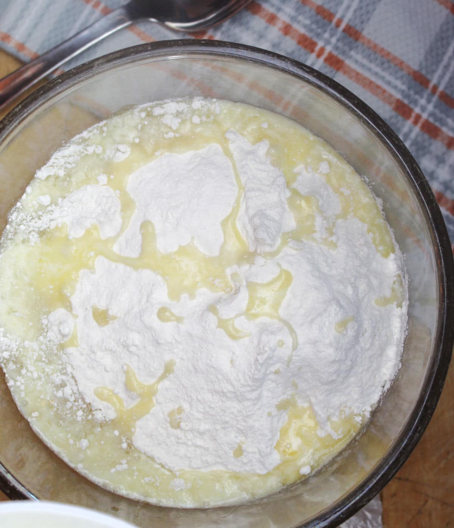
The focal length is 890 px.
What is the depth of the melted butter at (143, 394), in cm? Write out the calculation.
Opposite edges: (114, 410), (175, 363)
Real span ≈ 3.6 cm
Span in pixels = √((175 - 114)² + (410 - 363)²) = 77 px
Depth = focal length · real span / span in pixels = 890 · 3.6 / 77 = 41.6 cm
